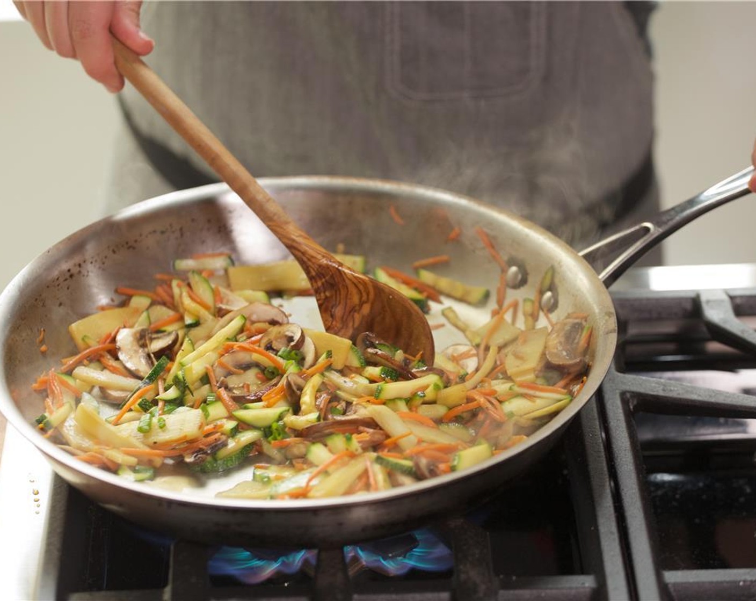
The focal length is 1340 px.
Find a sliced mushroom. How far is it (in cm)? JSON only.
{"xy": [254, 315], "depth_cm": 66.2}
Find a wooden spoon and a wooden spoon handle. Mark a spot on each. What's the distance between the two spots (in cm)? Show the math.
Wooden spoon: pixel (320, 266), depth ≈ 65.1 cm
Wooden spoon handle: pixel (215, 155), depth ≈ 65.3 cm
Offset across the image ≈ 7.4 cm
Depth offset = 65.3 − 65.1 = 0.2 cm
Straight-line distance = √(offset across the image² + depth offset²) = √(7.4² + 0.2²) = 7.4 cm
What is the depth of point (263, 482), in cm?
56.4
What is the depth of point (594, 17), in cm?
76.9
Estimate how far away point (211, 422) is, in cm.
60.1
